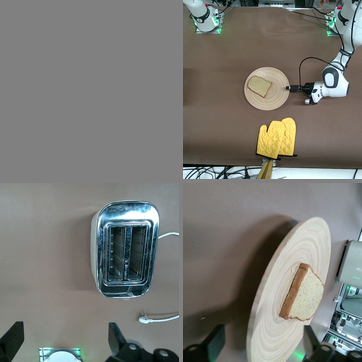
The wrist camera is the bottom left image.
**Please give the horizontal and the vertical move that line up the jaws with the toaster at (126, 250). Answer in inches.**
5.4 inches right, 3.7 inches up

**Give the along-axis distance from the fingertip plane to the toaster at (126, 250). Answer in inches.**
8.1 inches

